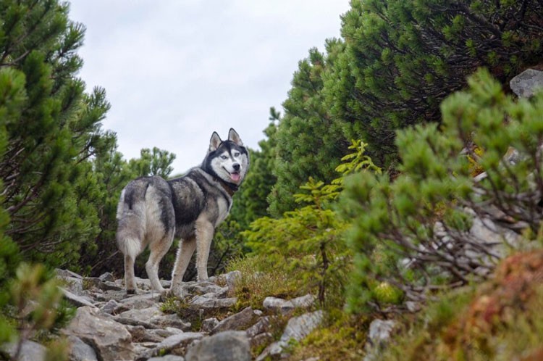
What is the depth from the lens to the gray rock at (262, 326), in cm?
661.7
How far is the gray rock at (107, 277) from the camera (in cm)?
1221.1
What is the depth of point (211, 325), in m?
7.730
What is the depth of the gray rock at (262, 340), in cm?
631.2
